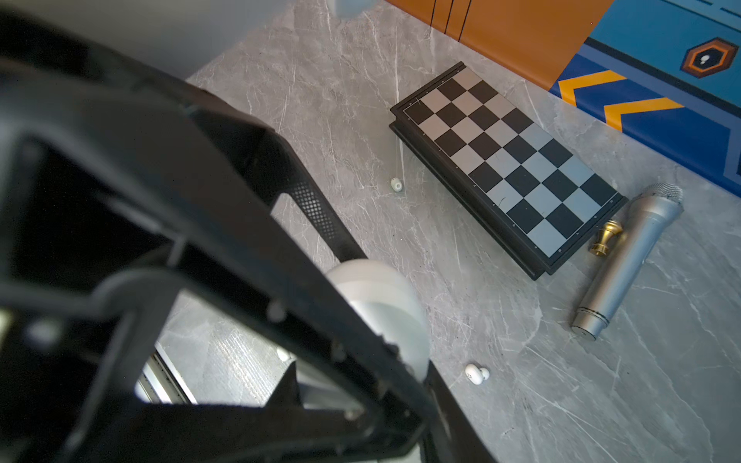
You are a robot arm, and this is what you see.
(1) Given the silver microphone, is the white earbud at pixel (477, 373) left or right of it in the image?
Solution: left
(2) To bring the white earbud over to the brass knob, does the robot need to move it down or up in the image?
Solution: up
(3) In terms of the image's left and right, which way does the chessboard at pixel (538, 200) go to reach the silver microphone?
Solution: right
